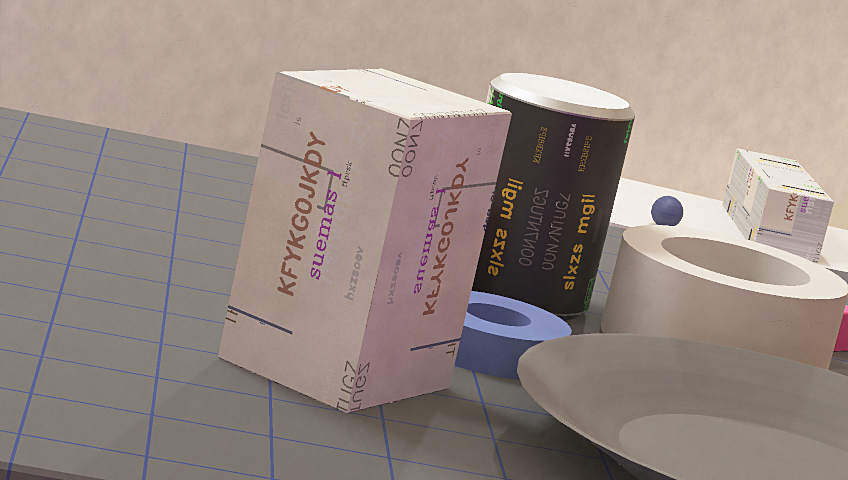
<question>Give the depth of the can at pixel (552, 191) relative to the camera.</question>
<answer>About 44.6in</answer>
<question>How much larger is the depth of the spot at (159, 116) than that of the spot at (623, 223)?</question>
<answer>About 104.3in</answer>
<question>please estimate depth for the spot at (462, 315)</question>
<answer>About 39.3in</answer>
